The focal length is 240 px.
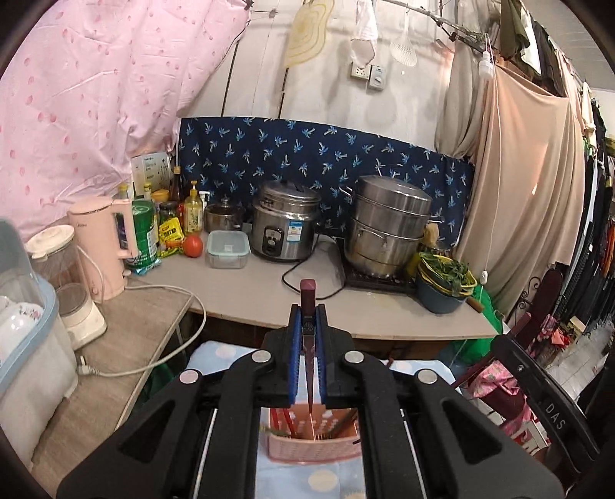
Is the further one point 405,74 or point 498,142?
point 405,74

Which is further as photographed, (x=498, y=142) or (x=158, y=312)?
(x=498, y=142)

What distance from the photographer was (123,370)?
302mm

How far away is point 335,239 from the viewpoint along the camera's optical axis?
3.785 feet

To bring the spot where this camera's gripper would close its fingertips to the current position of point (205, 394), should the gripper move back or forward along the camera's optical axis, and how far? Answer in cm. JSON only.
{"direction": "back", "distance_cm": 7.0}

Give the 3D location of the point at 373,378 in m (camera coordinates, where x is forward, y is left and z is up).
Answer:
(0.065, -0.021, -0.041)

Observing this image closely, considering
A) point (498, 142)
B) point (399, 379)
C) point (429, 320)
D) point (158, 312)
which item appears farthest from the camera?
point (498, 142)

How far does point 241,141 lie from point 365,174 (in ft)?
1.872

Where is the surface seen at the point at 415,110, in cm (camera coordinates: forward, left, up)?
(96.7, -54.7, 70.9)

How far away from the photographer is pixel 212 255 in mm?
720

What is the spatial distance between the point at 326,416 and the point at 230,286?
1.575 ft

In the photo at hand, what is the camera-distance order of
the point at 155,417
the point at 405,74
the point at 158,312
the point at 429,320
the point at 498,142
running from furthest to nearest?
the point at 405,74 > the point at 498,142 > the point at 429,320 > the point at 158,312 > the point at 155,417

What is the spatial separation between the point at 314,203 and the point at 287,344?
2.539 ft

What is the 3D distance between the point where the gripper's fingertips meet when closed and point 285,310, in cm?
52.7

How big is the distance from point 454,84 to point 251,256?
1.301 m

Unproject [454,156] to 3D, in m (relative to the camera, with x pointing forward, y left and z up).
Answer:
(0.960, -0.737, 0.465)

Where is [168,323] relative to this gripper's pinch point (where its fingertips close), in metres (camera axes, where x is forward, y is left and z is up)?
(0.324, 0.319, -0.137)

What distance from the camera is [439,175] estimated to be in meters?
0.972

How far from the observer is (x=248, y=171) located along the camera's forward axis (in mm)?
1011

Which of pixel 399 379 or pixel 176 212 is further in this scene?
pixel 176 212

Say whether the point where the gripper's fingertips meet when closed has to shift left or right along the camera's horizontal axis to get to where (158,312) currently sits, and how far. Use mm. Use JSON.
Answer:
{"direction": "left", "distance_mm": 362}

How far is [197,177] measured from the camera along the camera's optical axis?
1.025m

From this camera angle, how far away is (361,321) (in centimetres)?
64.8

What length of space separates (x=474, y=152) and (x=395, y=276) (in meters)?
0.794

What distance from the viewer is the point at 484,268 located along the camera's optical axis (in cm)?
93.4

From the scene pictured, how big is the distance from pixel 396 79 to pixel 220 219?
108.4 cm

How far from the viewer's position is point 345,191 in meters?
1.038
